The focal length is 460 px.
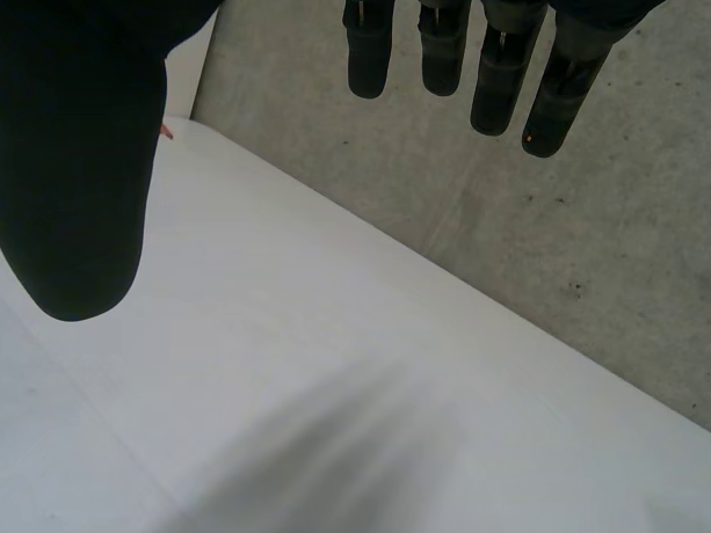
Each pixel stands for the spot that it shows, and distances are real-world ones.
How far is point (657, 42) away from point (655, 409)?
0.441 m

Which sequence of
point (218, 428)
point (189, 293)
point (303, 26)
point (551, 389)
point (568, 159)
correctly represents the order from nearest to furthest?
point (218, 428) < point (189, 293) < point (551, 389) < point (568, 159) < point (303, 26)

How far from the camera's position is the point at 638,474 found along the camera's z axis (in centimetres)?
40.3

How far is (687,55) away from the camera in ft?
1.710

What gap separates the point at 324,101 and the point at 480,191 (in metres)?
0.313

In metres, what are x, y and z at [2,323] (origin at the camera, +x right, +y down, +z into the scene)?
(-0.211, 0.034, 0.270)

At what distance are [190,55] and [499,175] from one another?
61.5cm

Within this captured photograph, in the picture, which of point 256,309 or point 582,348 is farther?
point 582,348

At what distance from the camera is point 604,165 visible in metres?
0.580

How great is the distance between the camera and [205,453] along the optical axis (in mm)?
249

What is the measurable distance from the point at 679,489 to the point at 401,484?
0.972ft

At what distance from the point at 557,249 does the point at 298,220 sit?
14.02 inches

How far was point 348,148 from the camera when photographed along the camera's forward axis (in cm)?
76.6

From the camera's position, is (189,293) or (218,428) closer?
(218,428)

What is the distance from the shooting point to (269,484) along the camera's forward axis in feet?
0.815

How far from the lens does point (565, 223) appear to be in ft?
2.016

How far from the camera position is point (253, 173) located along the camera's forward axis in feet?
2.441

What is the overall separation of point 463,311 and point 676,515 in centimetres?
28.2

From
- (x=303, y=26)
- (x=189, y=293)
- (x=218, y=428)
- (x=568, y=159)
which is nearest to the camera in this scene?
(x=218, y=428)

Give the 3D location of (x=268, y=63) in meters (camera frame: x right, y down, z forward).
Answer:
(-0.159, -0.373, 0.825)

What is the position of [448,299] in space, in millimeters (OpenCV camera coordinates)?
(120, 43, 596)

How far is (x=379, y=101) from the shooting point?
723 mm
